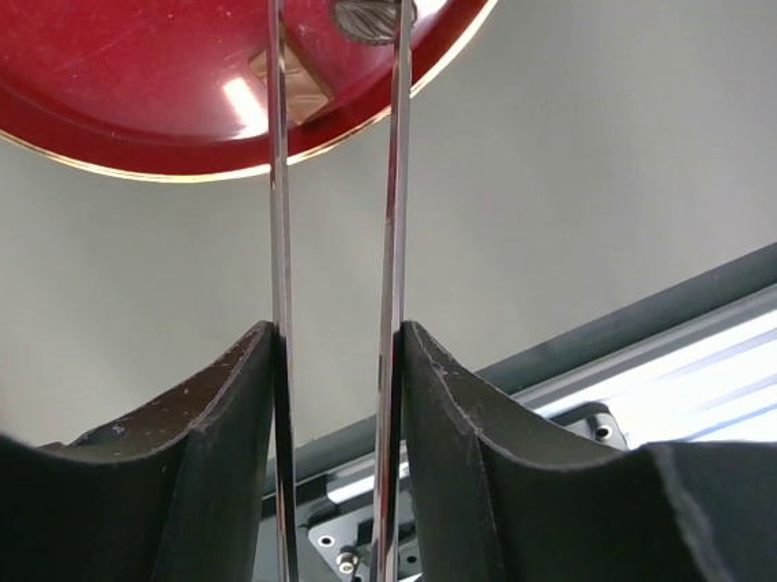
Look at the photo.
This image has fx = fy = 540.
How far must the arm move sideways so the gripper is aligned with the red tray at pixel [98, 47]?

Maybe 105 millimetres to the left.

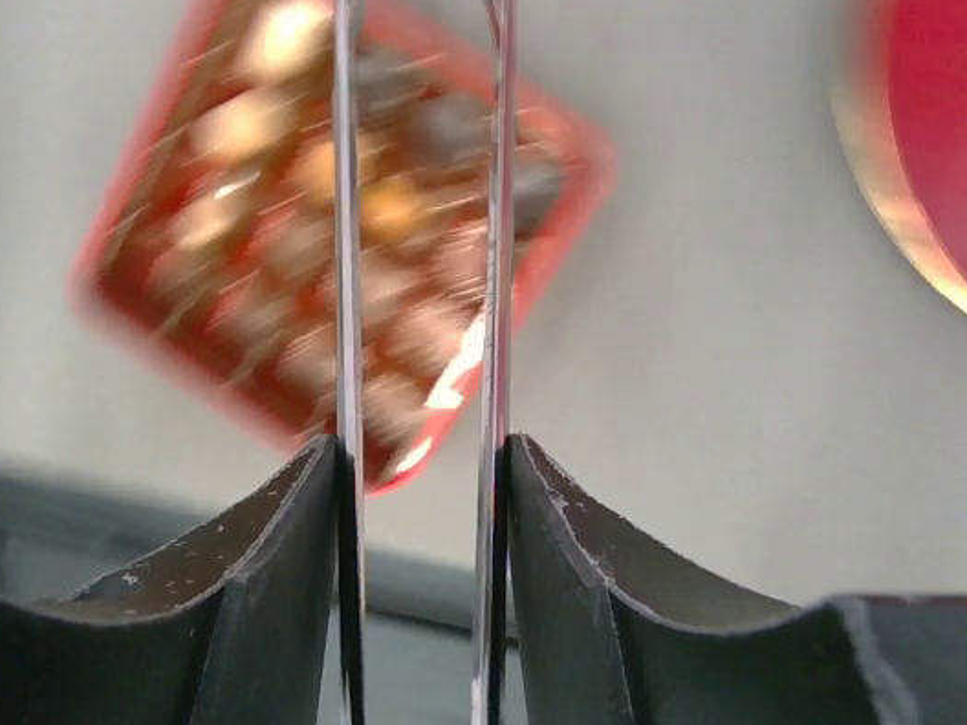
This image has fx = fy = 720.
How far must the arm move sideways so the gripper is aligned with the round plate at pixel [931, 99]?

Maybe 215 millimetres to the right.

